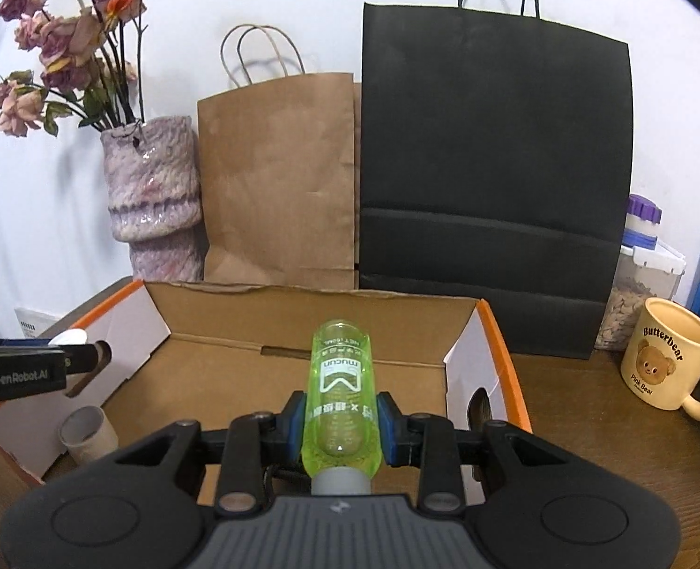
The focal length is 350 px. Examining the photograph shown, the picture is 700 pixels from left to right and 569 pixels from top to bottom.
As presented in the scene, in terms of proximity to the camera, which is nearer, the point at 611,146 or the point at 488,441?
the point at 488,441

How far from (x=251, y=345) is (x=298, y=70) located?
1.077ft

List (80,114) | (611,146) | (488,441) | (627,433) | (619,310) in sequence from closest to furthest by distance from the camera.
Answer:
(488,441), (627,433), (611,146), (619,310), (80,114)

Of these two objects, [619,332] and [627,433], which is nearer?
[627,433]

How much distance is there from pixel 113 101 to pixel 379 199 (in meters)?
0.354

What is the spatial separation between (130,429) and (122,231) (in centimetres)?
25.2

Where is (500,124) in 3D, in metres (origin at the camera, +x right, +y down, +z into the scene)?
(0.126, -0.137, 0.252)

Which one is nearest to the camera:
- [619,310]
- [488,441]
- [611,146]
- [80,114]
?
[488,441]

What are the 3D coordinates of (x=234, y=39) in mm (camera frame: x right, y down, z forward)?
(-148, -331, 359)

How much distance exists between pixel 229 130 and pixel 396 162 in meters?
0.212

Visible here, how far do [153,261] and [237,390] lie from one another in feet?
0.768

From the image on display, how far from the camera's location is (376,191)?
300 mm

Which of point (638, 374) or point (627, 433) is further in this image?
point (638, 374)

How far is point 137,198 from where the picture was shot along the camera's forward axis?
345mm

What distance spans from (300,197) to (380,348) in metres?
0.178

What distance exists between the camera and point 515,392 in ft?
0.535

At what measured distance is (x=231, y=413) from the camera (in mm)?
246

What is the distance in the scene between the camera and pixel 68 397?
7.84 inches

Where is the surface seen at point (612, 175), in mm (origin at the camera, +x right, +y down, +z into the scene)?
(231, -102, 233)

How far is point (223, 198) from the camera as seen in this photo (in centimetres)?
39.6

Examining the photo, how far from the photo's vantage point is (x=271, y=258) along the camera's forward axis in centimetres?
38.8

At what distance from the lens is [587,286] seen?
0.903ft

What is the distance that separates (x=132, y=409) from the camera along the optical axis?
0.238 m
